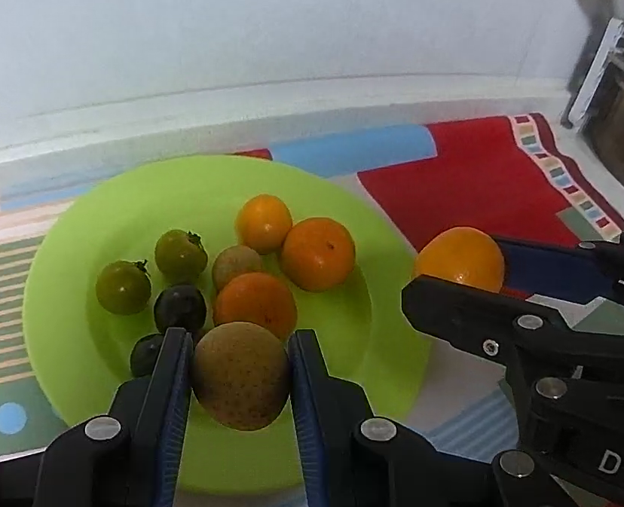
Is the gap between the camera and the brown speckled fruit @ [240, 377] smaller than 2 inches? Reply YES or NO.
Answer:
NO
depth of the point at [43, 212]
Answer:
9.8 inches
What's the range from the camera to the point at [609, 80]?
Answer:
17.9 inches
